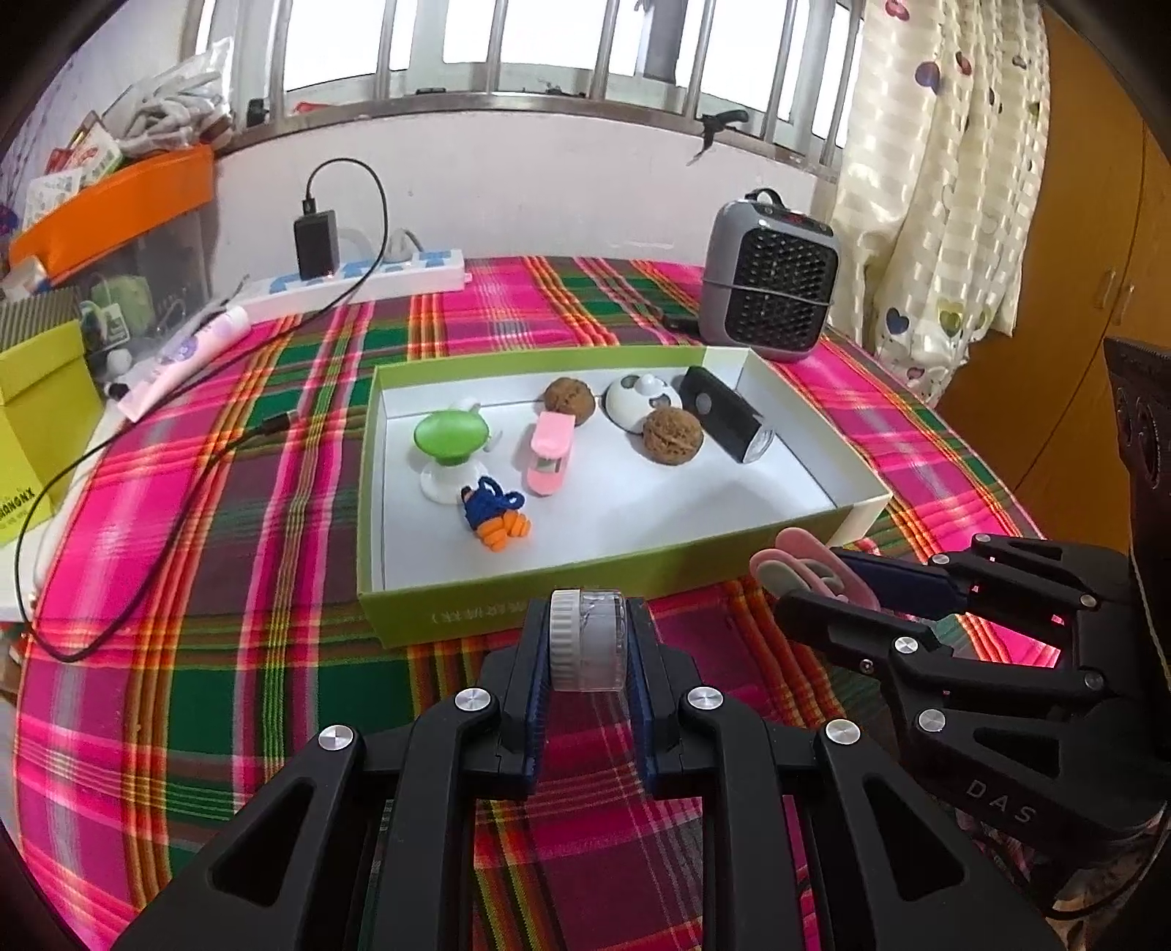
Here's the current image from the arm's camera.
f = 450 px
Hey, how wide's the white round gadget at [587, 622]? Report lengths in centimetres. 1.8 centimetres
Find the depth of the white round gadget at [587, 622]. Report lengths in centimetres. 10.3 centimetres
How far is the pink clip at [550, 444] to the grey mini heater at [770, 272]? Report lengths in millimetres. 236 millimetres
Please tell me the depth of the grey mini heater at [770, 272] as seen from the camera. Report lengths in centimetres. 29.3 centimetres
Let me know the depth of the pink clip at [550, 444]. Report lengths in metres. 0.199 metres
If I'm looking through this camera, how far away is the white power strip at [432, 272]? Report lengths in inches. 14.5 inches
